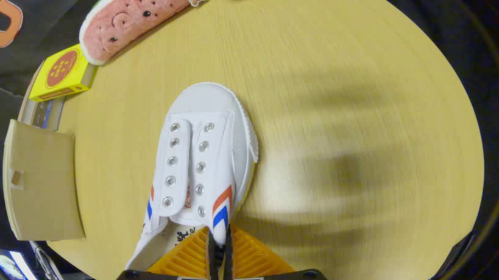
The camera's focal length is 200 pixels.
closest to lens, the watermelon-slice plush at pixel x=128, y=17 or the wooden counter at pixel x=347, y=75 - The wooden counter
depth to point x=216, y=223 - 123 millimetres
shallower of point x=326, y=34 and point x=105, y=122 - Point x=326, y=34
Euclidean the watermelon-slice plush at pixel x=128, y=17–the wooden counter at pixel x=347, y=75 - 363 millimetres
which farther point x=123, y=209 vs point x=310, y=80 - Point x=123, y=209
3D dist point x=216, y=223 to point x=123, y=209 - 180 millimetres
Euclidean point x=326, y=34–point x=330, y=109 - 116 millimetres
